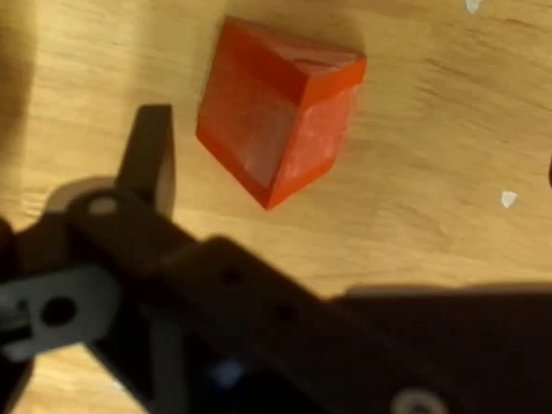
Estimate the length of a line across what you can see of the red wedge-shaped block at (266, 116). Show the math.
Physical span ≈ 4.6 cm
Endpoints: (202, 98), (344, 139)
Span in pixels = √((344 - 202)² + (139 - 98)²) = 148 px
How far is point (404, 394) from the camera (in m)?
0.071
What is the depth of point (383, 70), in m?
0.221
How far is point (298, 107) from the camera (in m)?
0.183
